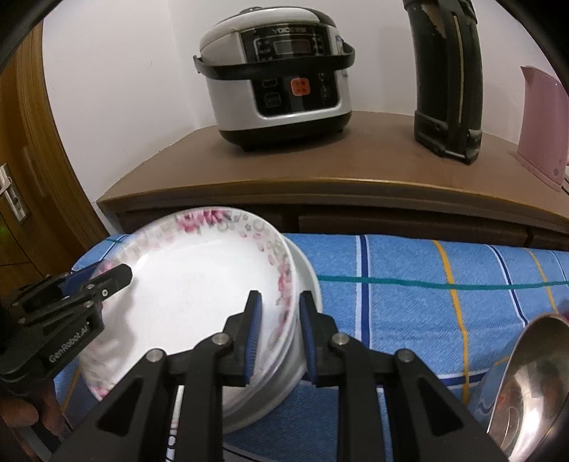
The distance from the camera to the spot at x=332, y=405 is 96 millimetres.
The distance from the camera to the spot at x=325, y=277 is 165 millimetres.
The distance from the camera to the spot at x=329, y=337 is 77 millimetres.
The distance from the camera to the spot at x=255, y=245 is 160 millimetres.
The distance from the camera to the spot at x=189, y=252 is 181 millimetres.
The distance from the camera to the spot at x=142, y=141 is 392 millimetres.
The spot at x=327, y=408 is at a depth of 95 millimetres.
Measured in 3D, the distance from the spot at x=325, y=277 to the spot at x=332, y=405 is 96 millimetres.
